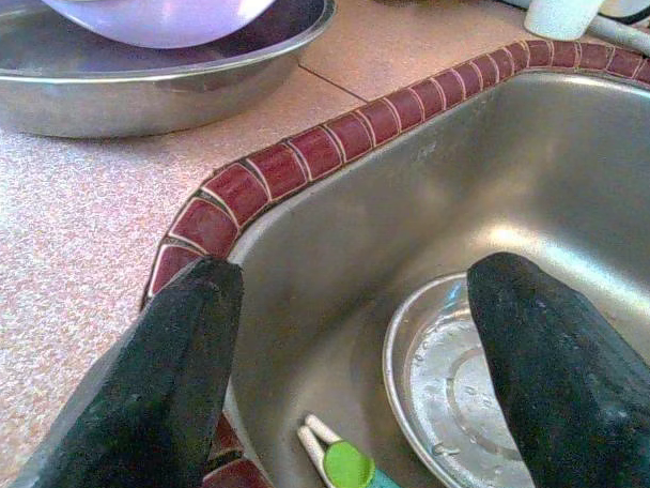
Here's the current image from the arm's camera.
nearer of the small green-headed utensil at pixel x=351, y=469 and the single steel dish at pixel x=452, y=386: small green-headed utensil
